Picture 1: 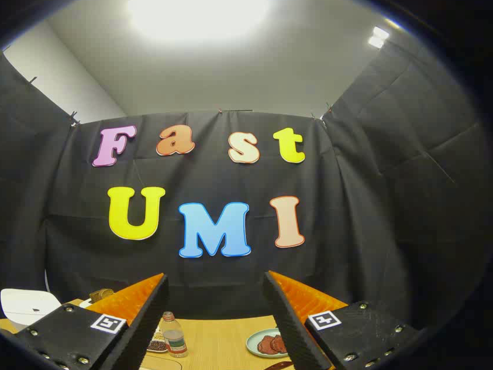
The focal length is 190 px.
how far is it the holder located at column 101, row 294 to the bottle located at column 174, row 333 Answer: 31 centimetres
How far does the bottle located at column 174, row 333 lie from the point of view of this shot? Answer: 32 centimetres
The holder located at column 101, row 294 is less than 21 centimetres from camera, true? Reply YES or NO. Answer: NO
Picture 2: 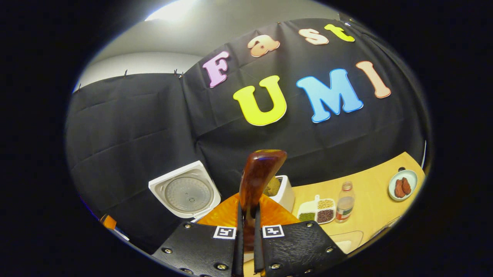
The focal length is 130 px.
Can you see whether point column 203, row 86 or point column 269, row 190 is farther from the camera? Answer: point column 203, row 86
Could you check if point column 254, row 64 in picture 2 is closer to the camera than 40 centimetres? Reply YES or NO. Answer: NO
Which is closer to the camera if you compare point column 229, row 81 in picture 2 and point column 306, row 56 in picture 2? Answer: point column 306, row 56 in picture 2
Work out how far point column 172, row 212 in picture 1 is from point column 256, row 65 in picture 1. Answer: 206 centimetres
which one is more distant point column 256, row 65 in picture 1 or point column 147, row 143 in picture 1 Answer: point column 256, row 65 in picture 1
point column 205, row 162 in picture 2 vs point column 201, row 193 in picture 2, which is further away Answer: point column 205, row 162 in picture 2
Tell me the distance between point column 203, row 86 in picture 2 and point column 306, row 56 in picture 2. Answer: 82 centimetres
